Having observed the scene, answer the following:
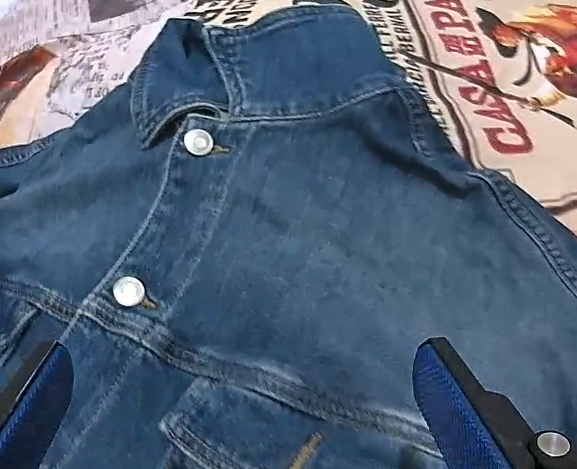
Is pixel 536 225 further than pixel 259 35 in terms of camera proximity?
No

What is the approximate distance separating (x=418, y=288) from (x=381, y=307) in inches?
0.91

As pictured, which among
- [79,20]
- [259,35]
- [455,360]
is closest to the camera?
[455,360]

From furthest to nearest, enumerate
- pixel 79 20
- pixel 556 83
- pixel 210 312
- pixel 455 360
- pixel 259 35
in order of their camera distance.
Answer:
pixel 79 20 > pixel 556 83 > pixel 259 35 > pixel 210 312 > pixel 455 360

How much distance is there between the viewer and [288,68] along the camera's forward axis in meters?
0.292

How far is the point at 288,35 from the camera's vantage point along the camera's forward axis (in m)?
0.296

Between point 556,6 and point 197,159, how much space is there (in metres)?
0.424

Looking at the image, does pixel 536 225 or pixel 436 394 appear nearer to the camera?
pixel 436 394

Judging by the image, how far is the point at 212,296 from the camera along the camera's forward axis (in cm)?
24.8

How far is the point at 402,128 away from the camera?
0.270 meters

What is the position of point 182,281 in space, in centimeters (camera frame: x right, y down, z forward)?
(-5.6, 2.6, 25.4)

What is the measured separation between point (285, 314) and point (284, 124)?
11.5 centimetres

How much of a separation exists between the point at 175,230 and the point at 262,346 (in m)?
0.088

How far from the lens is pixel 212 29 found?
313 mm

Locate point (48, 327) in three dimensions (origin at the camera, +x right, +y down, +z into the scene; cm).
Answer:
(-13.1, 5.3, 24.0)

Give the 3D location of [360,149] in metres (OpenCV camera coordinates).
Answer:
(0.042, -0.048, 0.274)

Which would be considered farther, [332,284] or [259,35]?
[259,35]

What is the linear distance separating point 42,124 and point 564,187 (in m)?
0.440

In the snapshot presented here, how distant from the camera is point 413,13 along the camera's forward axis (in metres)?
0.369

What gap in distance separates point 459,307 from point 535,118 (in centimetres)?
18.1

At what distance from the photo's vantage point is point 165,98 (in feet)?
0.995

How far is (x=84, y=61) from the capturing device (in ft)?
1.358

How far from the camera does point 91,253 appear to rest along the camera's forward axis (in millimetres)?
272
